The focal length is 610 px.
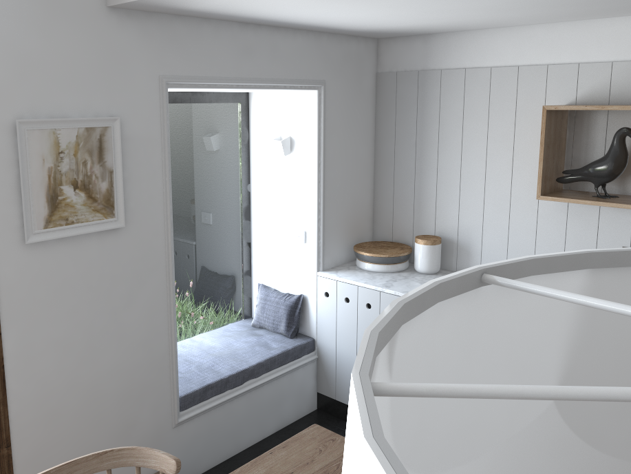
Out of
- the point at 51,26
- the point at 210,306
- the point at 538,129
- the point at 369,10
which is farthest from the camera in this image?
the point at 210,306

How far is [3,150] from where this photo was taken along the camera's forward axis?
218 cm

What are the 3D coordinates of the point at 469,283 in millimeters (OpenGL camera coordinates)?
(83, -25, -335)

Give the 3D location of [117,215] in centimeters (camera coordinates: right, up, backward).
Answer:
(-85, 9, -256)

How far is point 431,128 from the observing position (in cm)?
366

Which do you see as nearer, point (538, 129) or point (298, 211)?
point (538, 129)

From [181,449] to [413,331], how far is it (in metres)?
3.03

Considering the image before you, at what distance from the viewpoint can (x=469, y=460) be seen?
38cm

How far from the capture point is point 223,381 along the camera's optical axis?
10.6 feet

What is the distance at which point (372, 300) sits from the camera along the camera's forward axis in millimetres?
3446

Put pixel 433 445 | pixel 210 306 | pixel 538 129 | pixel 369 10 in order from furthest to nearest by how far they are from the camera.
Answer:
pixel 210 306 > pixel 538 129 > pixel 369 10 > pixel 433 445

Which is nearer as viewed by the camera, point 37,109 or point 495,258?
point 37,109

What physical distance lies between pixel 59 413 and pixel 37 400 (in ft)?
0.42

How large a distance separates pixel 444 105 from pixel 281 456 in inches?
95.6

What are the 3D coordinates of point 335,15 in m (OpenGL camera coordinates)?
(0.09, 1.01, -2.74)

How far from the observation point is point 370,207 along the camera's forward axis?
4014mm

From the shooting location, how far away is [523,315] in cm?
38

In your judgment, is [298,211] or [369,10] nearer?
[369,10]

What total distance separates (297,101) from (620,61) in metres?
1.68

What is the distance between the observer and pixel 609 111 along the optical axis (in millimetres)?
3021

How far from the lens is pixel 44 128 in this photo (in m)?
2.26

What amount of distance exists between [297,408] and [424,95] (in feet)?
6.67

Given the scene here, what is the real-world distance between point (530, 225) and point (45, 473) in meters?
2.67
